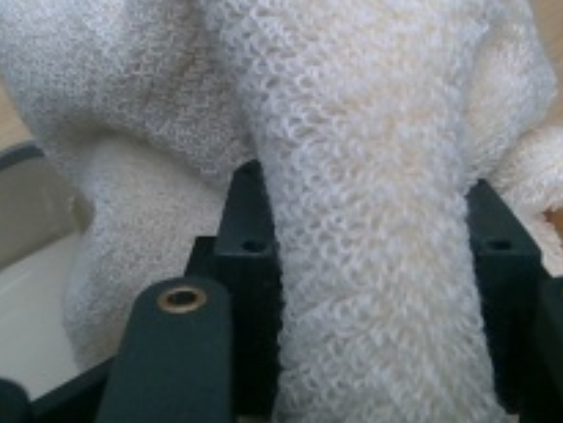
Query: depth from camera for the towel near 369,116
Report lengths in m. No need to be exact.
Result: 0.08 m.
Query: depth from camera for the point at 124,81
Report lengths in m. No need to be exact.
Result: 0.11 m.
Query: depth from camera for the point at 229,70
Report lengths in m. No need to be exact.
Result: 0.09 m.
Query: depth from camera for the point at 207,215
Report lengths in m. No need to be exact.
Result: 0.12 m.
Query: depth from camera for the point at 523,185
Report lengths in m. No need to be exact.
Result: 0.11 m.
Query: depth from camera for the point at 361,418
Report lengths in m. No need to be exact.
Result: 0.08 m.
